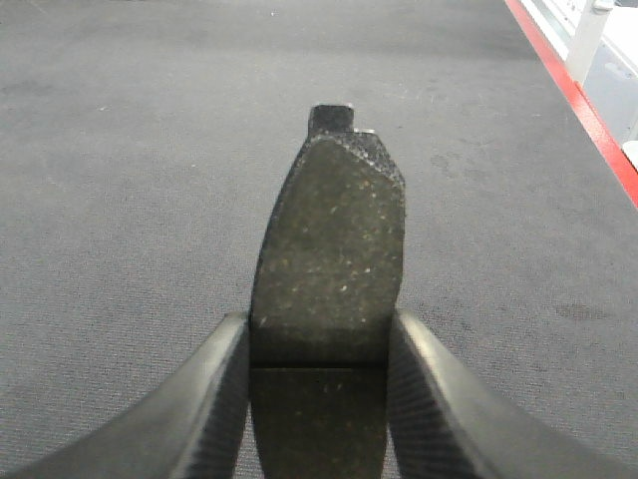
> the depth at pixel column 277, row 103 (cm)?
About 64.9 centimeters
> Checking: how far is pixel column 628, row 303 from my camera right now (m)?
About 0.398 meters
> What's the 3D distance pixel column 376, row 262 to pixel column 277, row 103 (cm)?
About 56.3 centimeters
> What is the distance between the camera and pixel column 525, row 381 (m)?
About 0.344 meters
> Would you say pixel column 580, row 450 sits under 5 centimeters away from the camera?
No
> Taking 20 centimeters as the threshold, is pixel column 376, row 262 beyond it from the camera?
No
